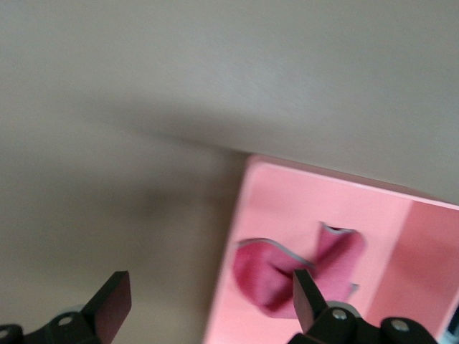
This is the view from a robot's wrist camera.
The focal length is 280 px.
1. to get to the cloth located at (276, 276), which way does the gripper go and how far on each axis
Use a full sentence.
To land the fingertips on the cloth, translate the gripper 0.069 m right, 0.090 m down and 0.172 m forward.
